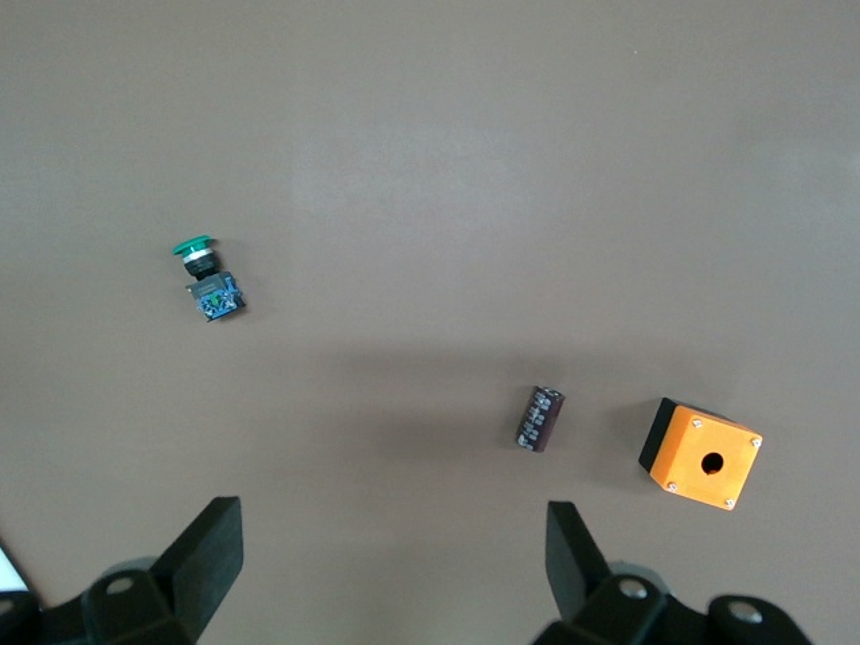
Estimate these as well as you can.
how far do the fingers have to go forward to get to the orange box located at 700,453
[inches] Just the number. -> 12
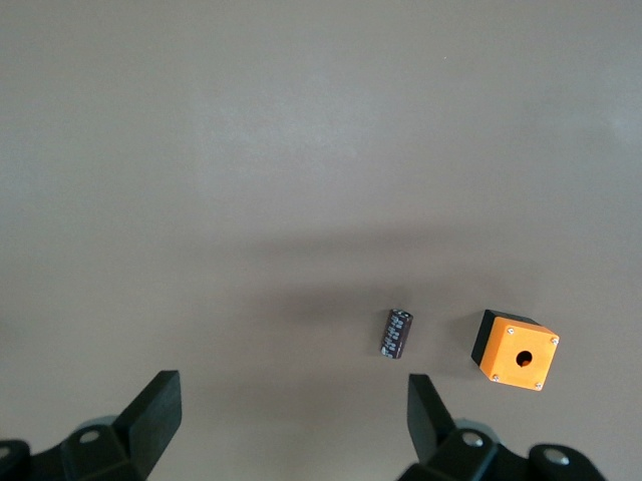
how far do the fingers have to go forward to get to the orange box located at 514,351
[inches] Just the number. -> 12
